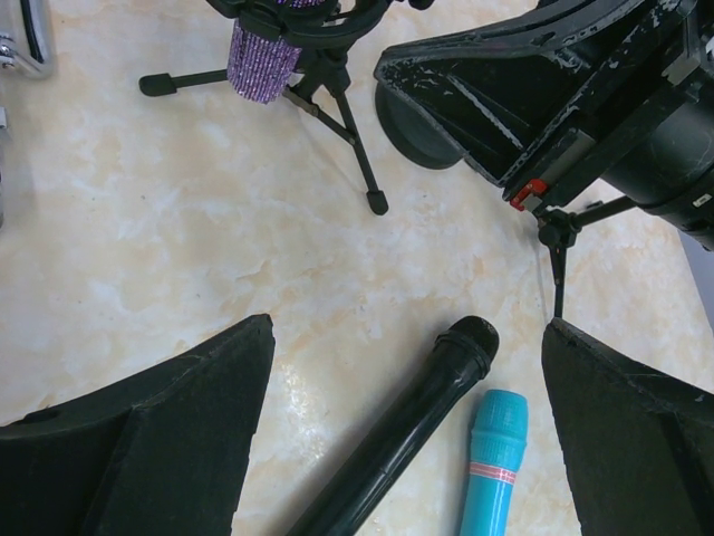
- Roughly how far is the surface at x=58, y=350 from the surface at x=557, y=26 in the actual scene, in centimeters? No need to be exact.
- Looks like 30 cm.
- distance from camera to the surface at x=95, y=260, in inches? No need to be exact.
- Its depth is about 12 in.
